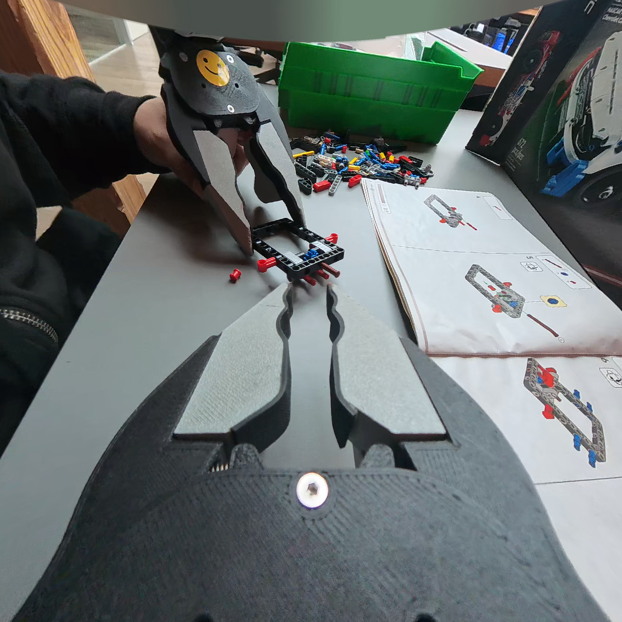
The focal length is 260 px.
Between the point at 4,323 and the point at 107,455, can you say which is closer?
the point at 107,455

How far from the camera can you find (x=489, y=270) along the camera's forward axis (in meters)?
0.27

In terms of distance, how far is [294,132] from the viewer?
1.404 ft

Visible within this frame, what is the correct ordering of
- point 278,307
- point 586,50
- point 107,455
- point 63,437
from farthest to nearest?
point 586,50 > point 63,437 > point 278,307 > point 107,455

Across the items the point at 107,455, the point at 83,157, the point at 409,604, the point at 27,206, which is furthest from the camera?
the point at 83,157

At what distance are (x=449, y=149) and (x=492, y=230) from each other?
235 millimetres

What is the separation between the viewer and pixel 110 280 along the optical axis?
0.695 feet

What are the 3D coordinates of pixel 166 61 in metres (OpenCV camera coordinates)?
(-0.105, -0.182, 0.190)

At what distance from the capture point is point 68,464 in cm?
13.8

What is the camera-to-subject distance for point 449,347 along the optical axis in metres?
0.20

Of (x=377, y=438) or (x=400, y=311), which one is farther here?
(x=400, y=311)

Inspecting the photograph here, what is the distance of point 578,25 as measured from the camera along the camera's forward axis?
317 millimetres

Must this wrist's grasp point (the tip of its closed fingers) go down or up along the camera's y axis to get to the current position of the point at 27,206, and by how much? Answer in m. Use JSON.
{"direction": "up", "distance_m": 0.072}

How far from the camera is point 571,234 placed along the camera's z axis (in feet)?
1.03

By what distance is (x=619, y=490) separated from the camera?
0.516ft

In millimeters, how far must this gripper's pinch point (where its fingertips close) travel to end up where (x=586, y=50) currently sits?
476

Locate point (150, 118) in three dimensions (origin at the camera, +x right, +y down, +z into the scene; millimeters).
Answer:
(-149, -179, 242)

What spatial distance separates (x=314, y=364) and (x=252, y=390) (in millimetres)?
116

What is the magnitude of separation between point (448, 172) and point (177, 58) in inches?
14.76

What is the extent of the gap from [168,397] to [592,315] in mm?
322

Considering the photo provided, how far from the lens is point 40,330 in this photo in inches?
7.03

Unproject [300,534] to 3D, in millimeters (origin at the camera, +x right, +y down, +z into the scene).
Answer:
(-2, 38, 44)

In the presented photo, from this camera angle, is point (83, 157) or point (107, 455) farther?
point (83, 157)

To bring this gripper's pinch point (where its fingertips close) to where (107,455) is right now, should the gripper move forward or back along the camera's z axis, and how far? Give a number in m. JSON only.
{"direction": "back", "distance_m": 0.094}

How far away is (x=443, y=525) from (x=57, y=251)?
1.071 ft

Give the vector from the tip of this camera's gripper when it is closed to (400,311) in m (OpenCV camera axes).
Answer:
(0.079, 0.014, 0.075)

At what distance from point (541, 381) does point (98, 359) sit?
0.31 meters
